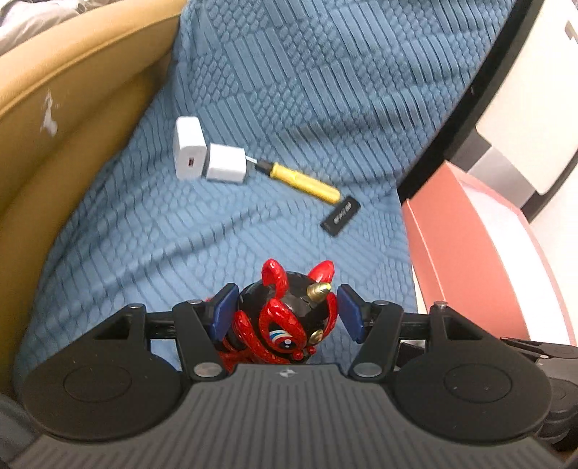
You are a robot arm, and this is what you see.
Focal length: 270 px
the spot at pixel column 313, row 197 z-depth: 35 cm
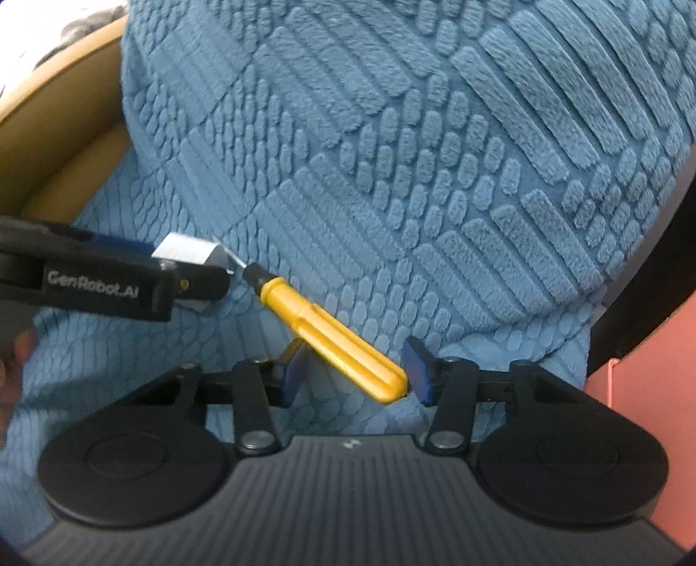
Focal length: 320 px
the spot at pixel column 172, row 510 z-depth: 3 cm
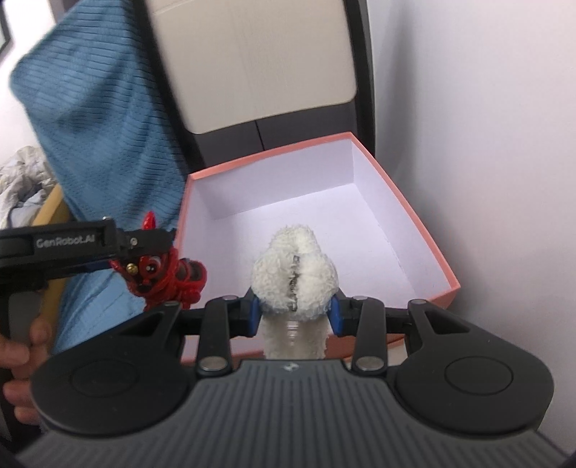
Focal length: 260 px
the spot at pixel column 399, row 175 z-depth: 65 cm
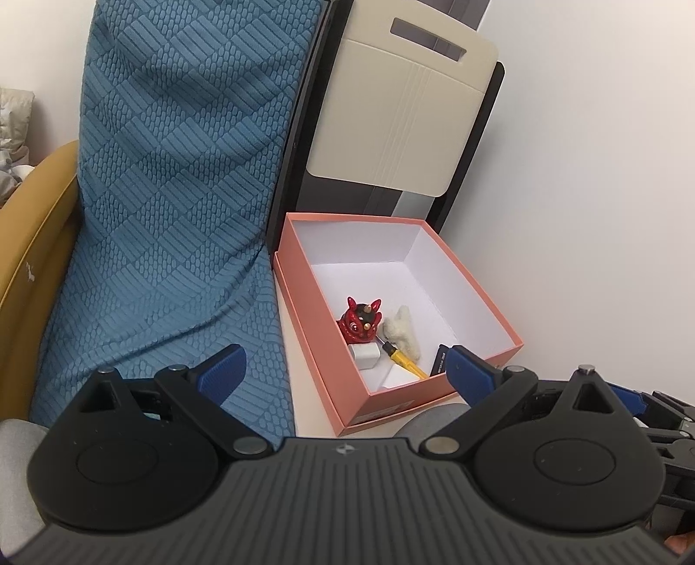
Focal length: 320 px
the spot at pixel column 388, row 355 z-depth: 53 cm
